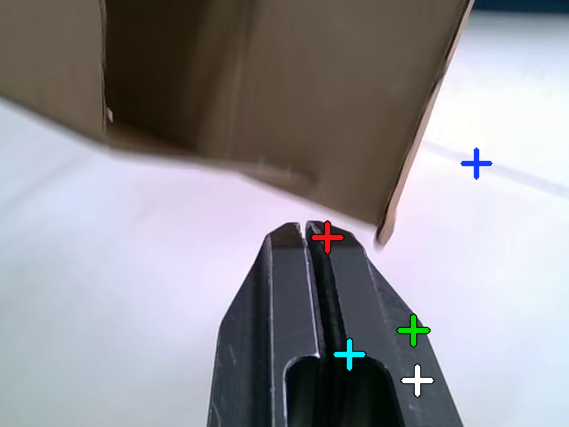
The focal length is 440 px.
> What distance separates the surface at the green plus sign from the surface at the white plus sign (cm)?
0.9 cm
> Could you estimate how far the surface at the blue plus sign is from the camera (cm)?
28.0 cm
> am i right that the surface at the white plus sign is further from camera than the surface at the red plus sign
no
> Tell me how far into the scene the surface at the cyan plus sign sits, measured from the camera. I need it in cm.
6.1 cm
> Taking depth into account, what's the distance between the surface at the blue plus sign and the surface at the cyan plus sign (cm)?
25.2 cm
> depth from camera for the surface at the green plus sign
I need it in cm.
6.8 cm
